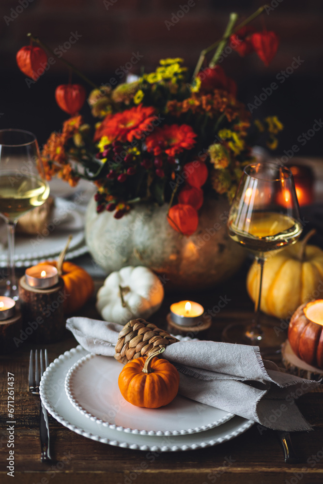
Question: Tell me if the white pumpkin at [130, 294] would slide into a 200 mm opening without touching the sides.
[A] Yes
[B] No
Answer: [A]

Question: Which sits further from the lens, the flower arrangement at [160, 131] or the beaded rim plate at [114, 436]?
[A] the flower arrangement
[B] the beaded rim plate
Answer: [A]

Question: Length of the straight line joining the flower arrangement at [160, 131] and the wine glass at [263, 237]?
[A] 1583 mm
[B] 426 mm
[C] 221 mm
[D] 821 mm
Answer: [C]

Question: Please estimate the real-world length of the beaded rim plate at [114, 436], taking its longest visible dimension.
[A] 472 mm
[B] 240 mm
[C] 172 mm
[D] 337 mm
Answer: [B]

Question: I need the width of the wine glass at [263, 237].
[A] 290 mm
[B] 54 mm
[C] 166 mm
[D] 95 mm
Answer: [D]

